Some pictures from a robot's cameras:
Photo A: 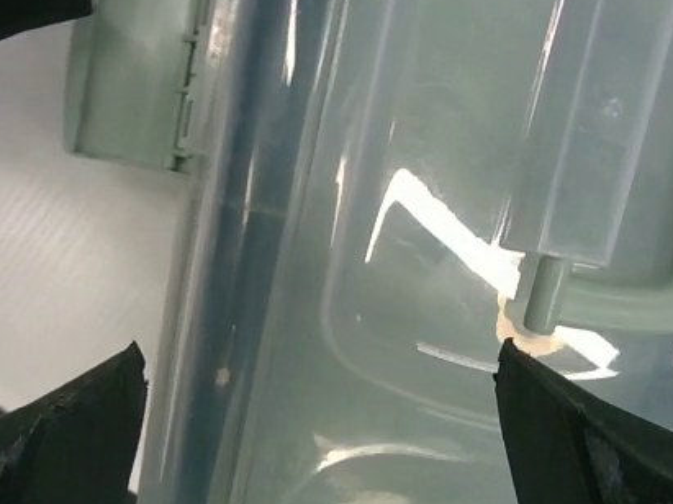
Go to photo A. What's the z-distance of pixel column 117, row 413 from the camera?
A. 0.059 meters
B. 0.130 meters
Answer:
B. 0.130 meters
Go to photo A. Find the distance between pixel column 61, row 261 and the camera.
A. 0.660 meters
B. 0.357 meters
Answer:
B. 0.357 meters
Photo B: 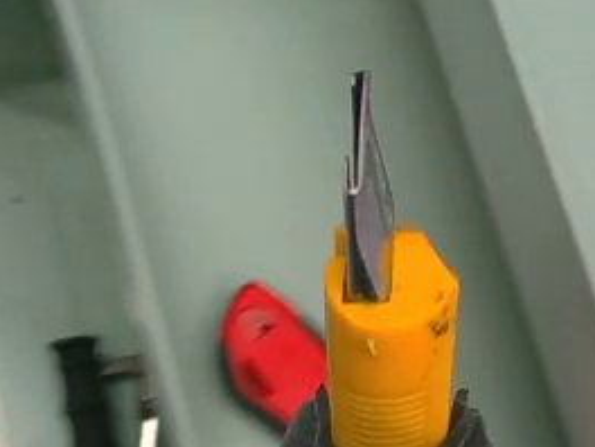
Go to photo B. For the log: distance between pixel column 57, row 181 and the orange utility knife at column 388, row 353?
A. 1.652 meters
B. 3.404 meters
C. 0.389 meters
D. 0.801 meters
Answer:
C. 0.389 meters
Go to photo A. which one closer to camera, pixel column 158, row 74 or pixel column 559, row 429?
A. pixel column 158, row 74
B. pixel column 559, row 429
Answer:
B. pixel column 559, row 429
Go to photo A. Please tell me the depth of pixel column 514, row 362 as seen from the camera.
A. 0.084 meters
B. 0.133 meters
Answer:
B. 0.133 meters
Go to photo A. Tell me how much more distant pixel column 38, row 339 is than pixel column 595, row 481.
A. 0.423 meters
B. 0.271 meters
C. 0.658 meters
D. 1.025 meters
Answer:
B. 0.271 meters
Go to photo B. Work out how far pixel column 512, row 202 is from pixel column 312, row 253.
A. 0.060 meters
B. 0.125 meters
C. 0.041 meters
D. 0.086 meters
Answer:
D. 0.086 meters
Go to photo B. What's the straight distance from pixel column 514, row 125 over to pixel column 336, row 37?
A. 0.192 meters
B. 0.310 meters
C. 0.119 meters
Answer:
C. 0.119 meters
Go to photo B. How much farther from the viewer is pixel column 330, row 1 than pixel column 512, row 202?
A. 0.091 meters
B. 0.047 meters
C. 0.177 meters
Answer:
A. 0.091 meters
